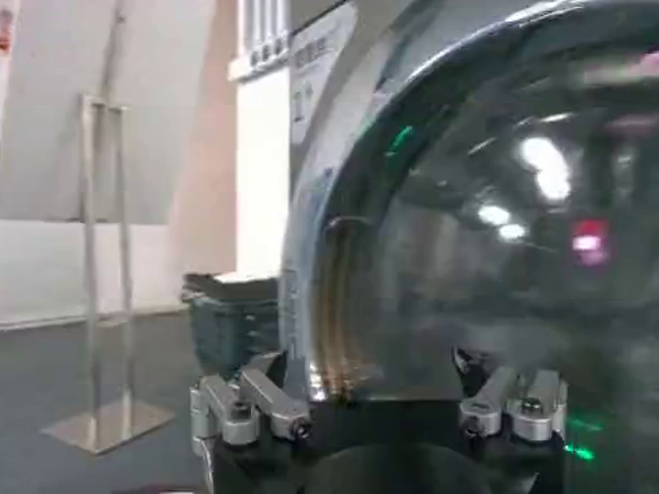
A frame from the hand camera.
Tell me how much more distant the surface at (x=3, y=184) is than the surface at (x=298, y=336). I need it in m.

~0.77 meters

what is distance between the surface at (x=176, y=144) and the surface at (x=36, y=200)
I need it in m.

~0.46 meters

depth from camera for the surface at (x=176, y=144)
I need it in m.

~1.56 meters

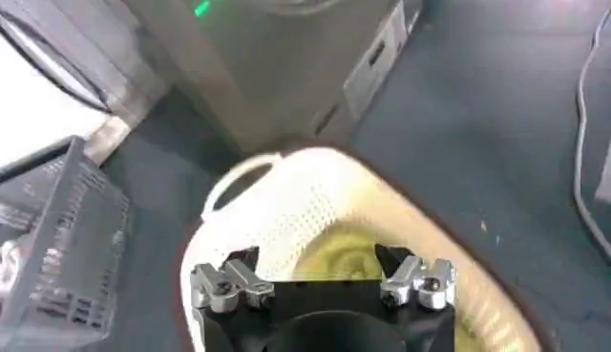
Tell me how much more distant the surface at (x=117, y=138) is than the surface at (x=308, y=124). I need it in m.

~0.27 meters

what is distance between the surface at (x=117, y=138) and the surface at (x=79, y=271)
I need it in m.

~0.39 meters

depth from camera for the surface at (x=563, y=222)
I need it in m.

~0.36 meters

